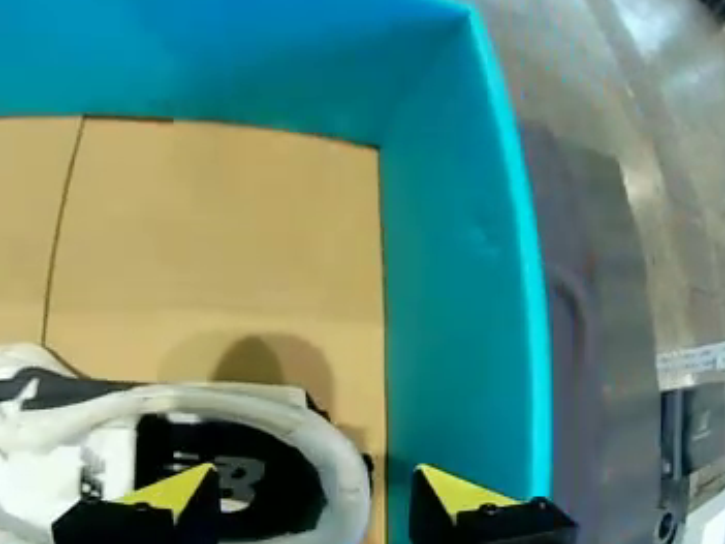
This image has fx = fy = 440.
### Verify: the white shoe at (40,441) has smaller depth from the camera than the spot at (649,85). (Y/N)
Y

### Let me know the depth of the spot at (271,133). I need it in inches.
11.1 in

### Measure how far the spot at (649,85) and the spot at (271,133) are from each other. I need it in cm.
320.5 cm

